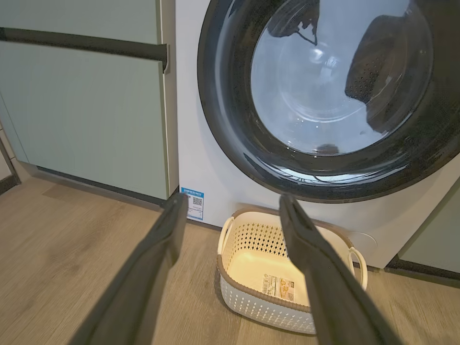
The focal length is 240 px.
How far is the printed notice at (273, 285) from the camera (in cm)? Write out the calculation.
Actual size ~ 7.9 cm
Edges: (262, 283), (294, 291)
Size in pixels = sqrt((294 - 262)**2 + (291 - 283)**2) = 33 px
Distance = focal length * actual size / size in pixels = 240 * 7.9 / 33 = 57.5 cm
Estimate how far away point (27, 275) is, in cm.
55.7
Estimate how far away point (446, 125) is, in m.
0.365
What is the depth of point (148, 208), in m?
0.787
